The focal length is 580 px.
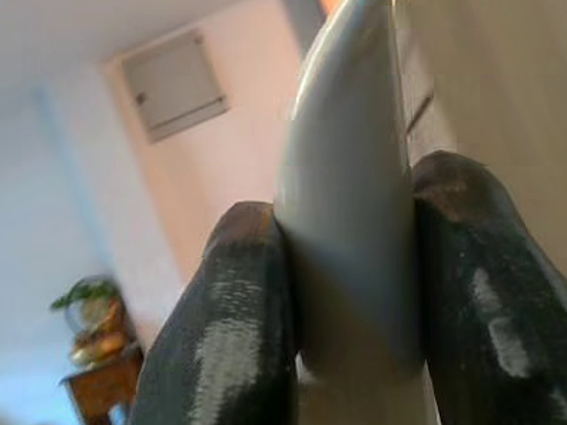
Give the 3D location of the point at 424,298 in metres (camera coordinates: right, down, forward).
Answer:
(0.020, 0.012, 0.082)

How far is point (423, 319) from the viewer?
0.273ft

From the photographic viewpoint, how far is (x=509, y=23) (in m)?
0.890

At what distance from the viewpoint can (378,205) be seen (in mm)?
77

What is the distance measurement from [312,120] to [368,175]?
1.0 centimetres

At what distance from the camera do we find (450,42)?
90.8 cm

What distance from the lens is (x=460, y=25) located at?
907 mm

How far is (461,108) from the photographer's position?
2.960ft

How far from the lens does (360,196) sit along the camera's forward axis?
0.249 feet

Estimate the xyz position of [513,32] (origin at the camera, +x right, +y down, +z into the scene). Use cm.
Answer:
(35.4, -27.8, 88.9)

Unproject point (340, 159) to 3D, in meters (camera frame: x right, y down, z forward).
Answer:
(0.007, -0.007, 0.075)

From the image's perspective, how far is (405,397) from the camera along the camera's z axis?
0.279 ft

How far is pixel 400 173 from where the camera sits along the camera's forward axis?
7.7 centimetres

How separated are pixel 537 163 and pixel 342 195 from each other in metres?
0.890
